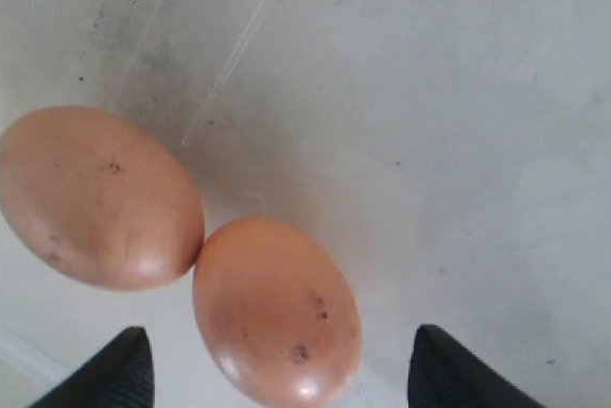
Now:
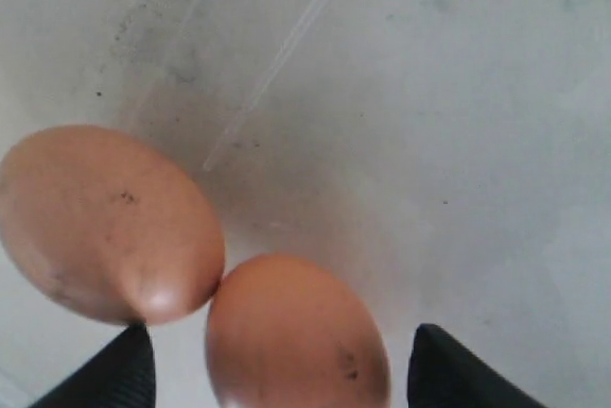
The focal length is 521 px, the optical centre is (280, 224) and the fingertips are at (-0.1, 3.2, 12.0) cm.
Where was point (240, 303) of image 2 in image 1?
[221, 262]
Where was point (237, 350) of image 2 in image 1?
[221, 301]
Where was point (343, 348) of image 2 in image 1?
[314, 293]
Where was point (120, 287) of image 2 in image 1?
[109, 249]
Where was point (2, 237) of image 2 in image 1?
[1, 204]
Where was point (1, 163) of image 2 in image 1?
out of view
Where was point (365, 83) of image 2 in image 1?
[319, 63]
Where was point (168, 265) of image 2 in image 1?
[153, 229]
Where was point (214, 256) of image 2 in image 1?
[195, 223]
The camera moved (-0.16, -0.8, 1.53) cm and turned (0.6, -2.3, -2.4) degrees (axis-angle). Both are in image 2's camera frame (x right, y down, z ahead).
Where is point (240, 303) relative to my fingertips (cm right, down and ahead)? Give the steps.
Match in image 1: (221, 262)
Lens distortion: small
With the camera's turn undone = (221, 262) rotated by (-0.6, 2.3, 2.4) degrees = (240, 265)
Parallax in y = 265 − 303 = -38 px
Pixels from centre = 265 − 224 = 41 px
Depth = (focal length × move down − pixels from centre × move ahead) / parallax = (521 × (-0.8) − 41 × 1.53) / (-38) = (-416.8 − 62.73) / (-38) = -479.53 / (-38) = 12.6 cm
Right of the camera = (x − centre x) × depth / focal length = (240 − 280) × 12.6 / 521 = -1.0 cm
Down from the camera = (y − centre y) × depth / focal length = (303 − 224) × 12.6 / 521 = 1.9 cm
From the fingertips = (right, down, depth) − fingertips = (-1.0, 1.9, 12.6) − (-0.1, 3.2, 12.0) = (-0.9, -1.3, 0.6) cm
Between the fingers? maybe
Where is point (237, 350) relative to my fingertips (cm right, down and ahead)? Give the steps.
Match in image 1: (221, 301)
Lens distortion: small
With the camera's turn undone = (221, 301) rotated by (-0.6, 2.3, 2.4) degrees = (239, 304)
Parallax in y = 304 − 350 = -46 px
Pixels from centre = 304 − 224 = 80 px
Depth = (focal length × move down − pixels from centre × move ahead) / parallax = (521 × (-0.8) − 80 × 1.53) / (-46) = (-416.8 − 122.4) / (-46) = -539.2 / (-46) = 11.7 cm
Right of the camera = (x − centre x) × depth / focal length = (237 − 280) × 11.7 / 521 = -1.0 cm
Down from the camera = (y − centre y) × depth / focal length = (350 − 224) × 11.7 / 521 = 2.8 cm
From the fingertips = (right, down, depth) − fingertips = (-1.0, 2.8, 11.7) − (-0.1, 3.2, 12.0) = (-0.9, -0.4, -0.3) cm
Between the fingers? yes
